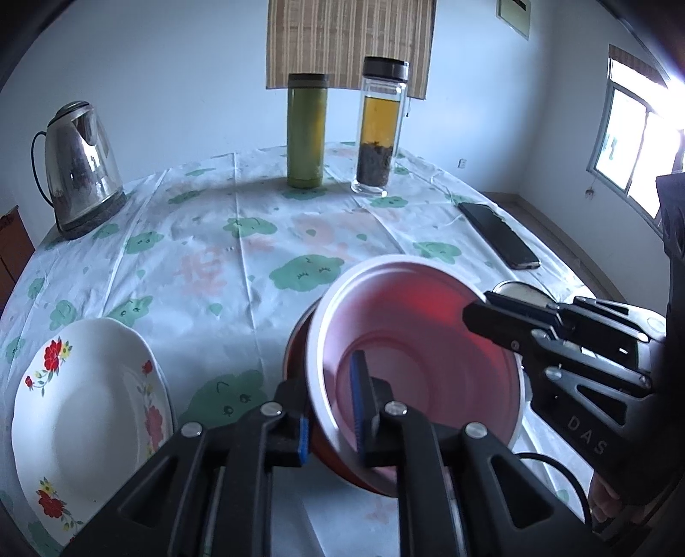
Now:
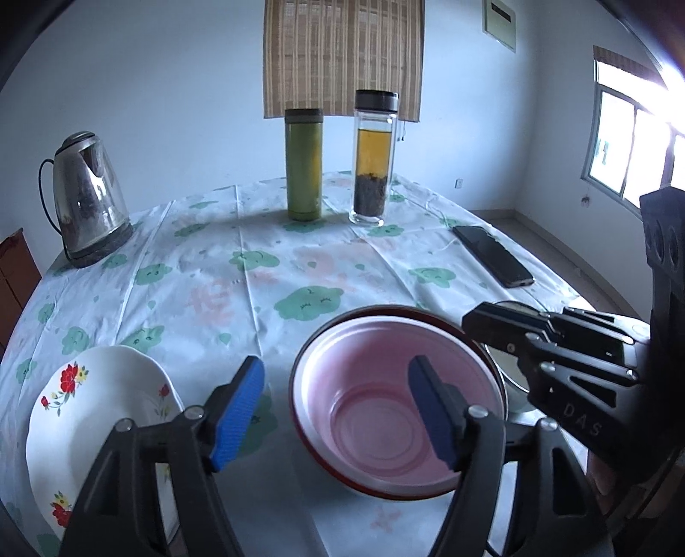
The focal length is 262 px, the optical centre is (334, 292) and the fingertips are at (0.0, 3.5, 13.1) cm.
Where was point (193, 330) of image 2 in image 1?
[182, 300]
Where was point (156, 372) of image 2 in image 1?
[140, 346]
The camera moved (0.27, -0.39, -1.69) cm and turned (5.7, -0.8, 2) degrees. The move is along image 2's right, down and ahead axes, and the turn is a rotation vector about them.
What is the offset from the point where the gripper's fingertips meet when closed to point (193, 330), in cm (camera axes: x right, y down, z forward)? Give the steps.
Match in image 1: (182, 300)
Lens distortion: too large to triangulate
Depth by eye ≈ 23.1 cm
Right of the camera ≈ -14.0 cm
Down from the camera ≈ 3.7 cm
From the fingertips = (right, down, depth) − fingertips = (-14.0, 3.7, 23.1) − (0.0, 3.5, 13.1) = (-14.0, 0.2, 10.0) cm
Is that point where the fingertips would close? no
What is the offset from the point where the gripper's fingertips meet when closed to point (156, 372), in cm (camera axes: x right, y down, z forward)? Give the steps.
Match in image 1: (140, 346)
Lens distortion: too large to triangulate
Depth by eye ≈ 14.6 cm
Right of the camera ≈ -12.4 cm
Down from the camera ≈ 5.6 cm
From the fingertips = (right, down, depth) − fingertips = (-12.4, 5.6, 14.6) − (0.0, 3.5, 13.1) = (-12.4, 2.1, 1.5) cm
Is that point where the fingertips would close? no
